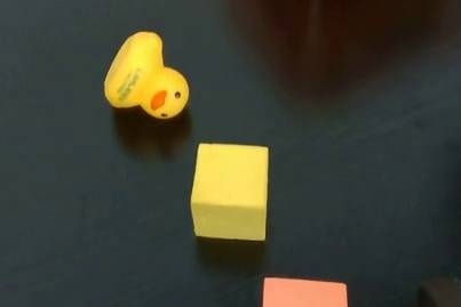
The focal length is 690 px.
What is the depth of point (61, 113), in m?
0.43
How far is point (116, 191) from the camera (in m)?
0.40
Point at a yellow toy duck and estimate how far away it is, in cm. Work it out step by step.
Pixel: (138, 79)
Opposite edges: (112, 64), (186, 83)
Size in pixels = √((186 - 112)² + (83 - 64)²) = 76 px
Actual size ≈ 4.5 cm
Depth = focal length · actual size / size in pixels = 690 · 4.5 / 76 = 40.9 cm
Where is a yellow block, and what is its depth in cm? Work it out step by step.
Pixel: (230, 178)
Opposite edges: (227, 239), (231, 146)
Size in pixels = √((231 - 227)² + (239 - 146)²) = 93 px
Actual size ≈ 5.0 cm
Depth = focal length · actual size / size in pixels = 690 · 5.0 / 93 = 37.1 cm
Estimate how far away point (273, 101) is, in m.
0.43
